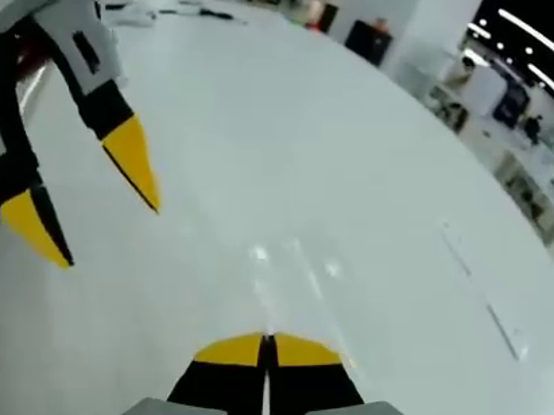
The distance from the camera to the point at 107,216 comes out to 23 cm.
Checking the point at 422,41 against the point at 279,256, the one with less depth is the point at 279,256.
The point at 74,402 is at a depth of 12 cm.
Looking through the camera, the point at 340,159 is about 44 cm away.
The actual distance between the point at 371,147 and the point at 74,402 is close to 56 cm.
